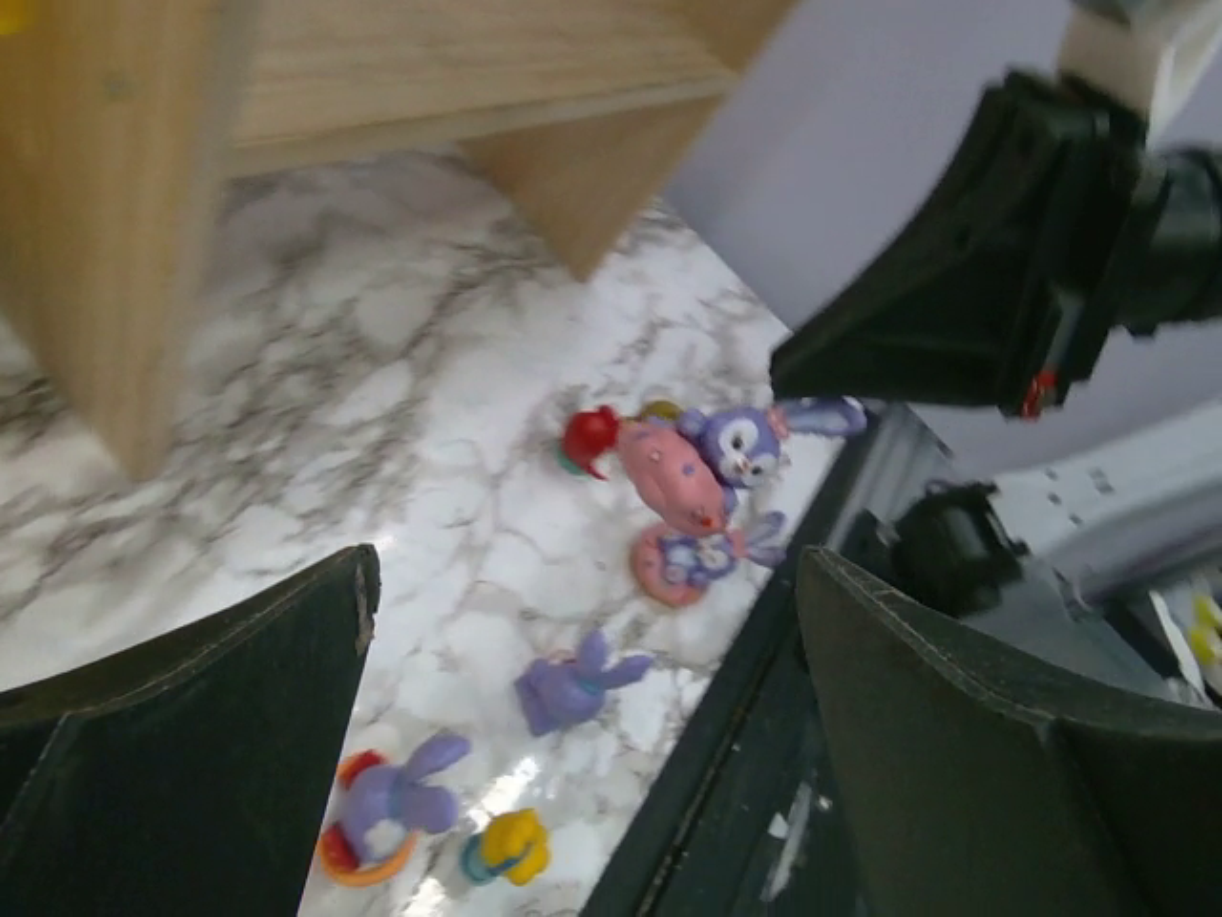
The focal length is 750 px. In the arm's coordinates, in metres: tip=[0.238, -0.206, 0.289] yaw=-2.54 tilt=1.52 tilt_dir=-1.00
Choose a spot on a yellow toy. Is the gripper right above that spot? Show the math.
Yellow toy: pixel (510, 849)
Going straight down, the gripper lands at: (296, 817)
Error right in the image ≈ 0.088 m
Error up in the image ≈ -0.012 m
Image right, in the arm's axes = (cos(yaw), sin(yaw)) = (cos(-2.54), sin(-2.54)) = (-0.824, -0.566)
Image up, in the arm's axes = (-sin(yaw), cos(yaw)) = (0.566, -0.824)
Move = error right * image right + error up * image up = 0.088 * (-0.824, -0.566) + (-0.012) * (0.566, -0.824) = (-0.079, -0.040) m
Goal = tip + move = (0.238, -0.206) + (-0.079, -0.040) = (0.159, -0.246) m
Distance to move = sqrt((-0.079)^2 + (-0.040)^2) = 0.089 m
Lined up (within 0.02 m)? 0.089 >= 0.02, so no
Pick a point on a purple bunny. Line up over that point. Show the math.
Purple bunny: pixel (694, 562)
Going straight down, the gripper lands at: (296, 817)
Error right in the image ≈ 0.216 m
Error up in the image ≈ 0.180 m
Image right, in the arm's axes = (cos(yaw), sin(yaw)) = (cos(-2.54), sin(-2.54)) = (-0.824, -0.566)
Image up, in the arm's axes = (-sin(yaw), cos(yaw)) = (0.566, -0.824)
Move = error right * image right + error up * image up = 0.216 * (-0.824, -0.566) + 0.180 * (0.566, -0.824) = (-0.076, -0.271) m
Goal = tip + move = (0.238, -0.206) + (-0.076, -0.271) = (0.162, -0.477) m
Distance to move = sqrt((-0.076)^2 + (-0.271)^2) = 0.281 m
Lined up before moving (within 0.02 m)? 0.281 >= 0.02, so no
